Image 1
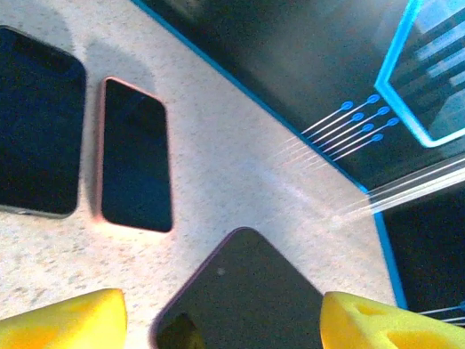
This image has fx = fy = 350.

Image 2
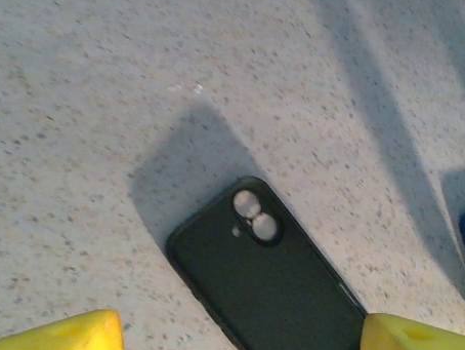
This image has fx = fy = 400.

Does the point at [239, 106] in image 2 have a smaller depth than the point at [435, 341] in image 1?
no
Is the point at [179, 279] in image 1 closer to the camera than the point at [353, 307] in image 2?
no
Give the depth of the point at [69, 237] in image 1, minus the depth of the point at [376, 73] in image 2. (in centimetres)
-7.4 cm
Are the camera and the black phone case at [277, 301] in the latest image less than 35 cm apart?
yes
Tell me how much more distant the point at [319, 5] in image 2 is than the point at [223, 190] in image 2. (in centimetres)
approx. 7.3 cm
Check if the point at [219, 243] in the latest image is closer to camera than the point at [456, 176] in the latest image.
yes
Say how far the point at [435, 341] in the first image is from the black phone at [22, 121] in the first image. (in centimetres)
approx. 26.7 cm
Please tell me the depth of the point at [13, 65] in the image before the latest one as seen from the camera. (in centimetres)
approx. 25.7 cm
